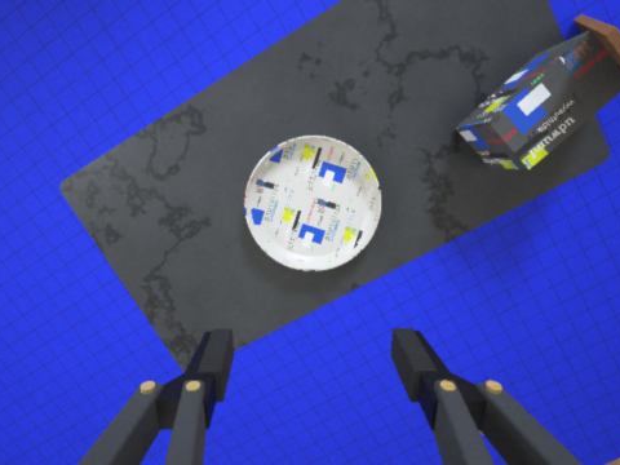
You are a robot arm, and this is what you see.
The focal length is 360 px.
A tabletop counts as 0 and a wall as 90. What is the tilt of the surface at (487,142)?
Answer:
About 90°.
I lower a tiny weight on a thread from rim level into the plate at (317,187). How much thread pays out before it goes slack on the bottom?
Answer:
About 1.4 cm.
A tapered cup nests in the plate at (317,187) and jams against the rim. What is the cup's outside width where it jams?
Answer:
About 12.8 cm.
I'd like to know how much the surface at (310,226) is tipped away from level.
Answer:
About 0°.
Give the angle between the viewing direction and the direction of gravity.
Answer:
About 12°.
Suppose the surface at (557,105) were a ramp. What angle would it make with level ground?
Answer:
About 0°.
